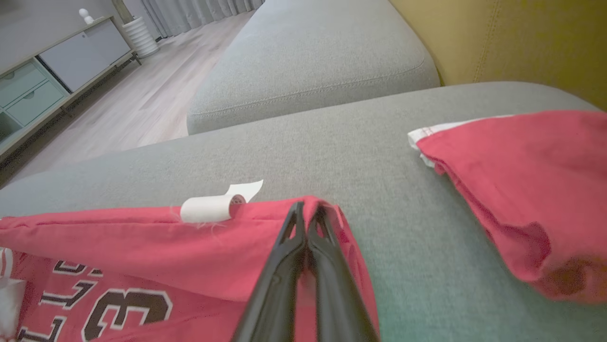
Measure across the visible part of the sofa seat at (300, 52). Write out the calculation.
True span ≈ 49.0 cm
Edges: (211, 70), (412, 31)
Span in the image = √((412 - 211)² + (70 - 31)²) = 205 px
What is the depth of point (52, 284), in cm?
20.3
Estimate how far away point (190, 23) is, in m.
3.082
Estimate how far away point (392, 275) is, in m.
0.154
